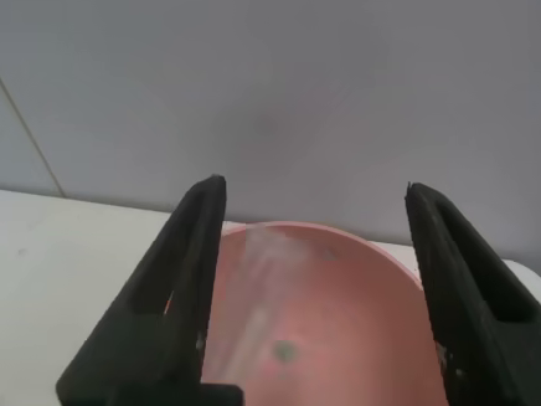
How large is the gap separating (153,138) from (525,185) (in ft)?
0.800

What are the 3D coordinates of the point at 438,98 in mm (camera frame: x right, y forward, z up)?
(92, 217, 57)

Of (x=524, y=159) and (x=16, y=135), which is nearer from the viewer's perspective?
(x=524, y=159)

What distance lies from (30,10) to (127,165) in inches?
4.45

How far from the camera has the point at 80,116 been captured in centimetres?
27.9

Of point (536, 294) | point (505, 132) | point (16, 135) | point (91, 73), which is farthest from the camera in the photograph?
point (16, 135)

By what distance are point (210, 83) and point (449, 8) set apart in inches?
5.21

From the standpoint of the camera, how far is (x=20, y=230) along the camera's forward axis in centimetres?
32.0

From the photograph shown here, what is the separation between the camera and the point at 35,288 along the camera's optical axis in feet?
0.923

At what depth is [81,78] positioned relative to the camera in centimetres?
25.6

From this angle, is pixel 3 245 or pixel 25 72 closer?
pixel 25 72

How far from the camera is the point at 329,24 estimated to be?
0.661 ft

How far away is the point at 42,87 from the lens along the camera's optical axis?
0.267m

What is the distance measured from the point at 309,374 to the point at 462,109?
17.0 centimetres

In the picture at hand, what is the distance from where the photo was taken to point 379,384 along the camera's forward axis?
0.209 metres

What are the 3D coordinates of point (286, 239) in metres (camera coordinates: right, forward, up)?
(0.009, 0.224, -0.020)

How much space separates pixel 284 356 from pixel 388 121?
0.492 feet

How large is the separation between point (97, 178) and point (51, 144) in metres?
0.040

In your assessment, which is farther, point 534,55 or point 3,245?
point 3,245

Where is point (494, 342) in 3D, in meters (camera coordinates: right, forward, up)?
(0.045, 0.078, -0.028)

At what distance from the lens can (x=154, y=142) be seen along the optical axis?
0.925ft

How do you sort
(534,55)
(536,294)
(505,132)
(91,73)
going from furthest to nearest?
(536,294), (91,73), (505,132), (534,55)

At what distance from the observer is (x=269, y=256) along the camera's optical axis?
0.229m
